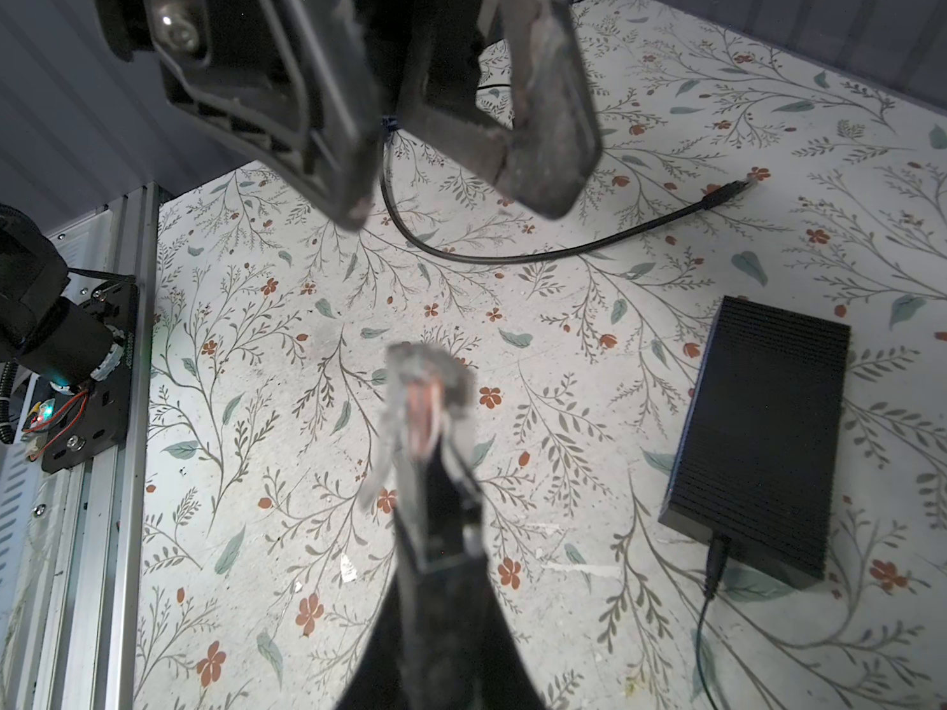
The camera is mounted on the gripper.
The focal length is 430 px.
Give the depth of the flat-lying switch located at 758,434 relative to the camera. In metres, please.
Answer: 0.231 m
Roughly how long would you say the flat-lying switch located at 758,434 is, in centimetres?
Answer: 14.1 cm
